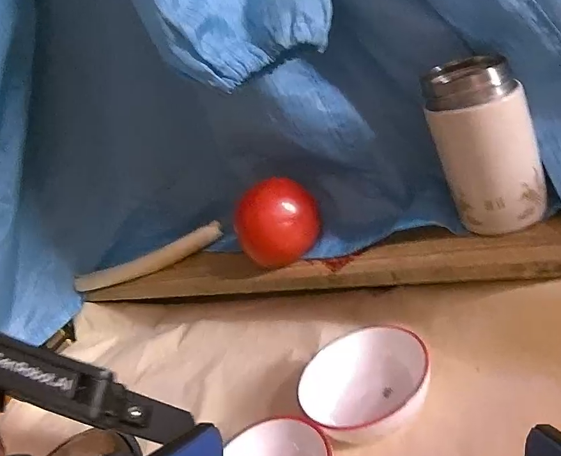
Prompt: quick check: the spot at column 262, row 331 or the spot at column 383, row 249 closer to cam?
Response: The spot at column 383, row 249

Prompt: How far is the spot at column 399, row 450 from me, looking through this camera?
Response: 25.5 cm

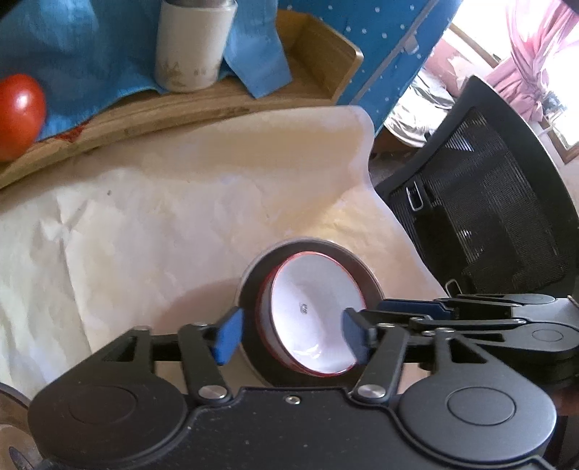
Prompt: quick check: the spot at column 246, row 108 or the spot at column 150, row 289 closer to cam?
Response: The spot at column 150, row 289

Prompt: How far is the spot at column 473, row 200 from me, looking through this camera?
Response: 45.4 cm

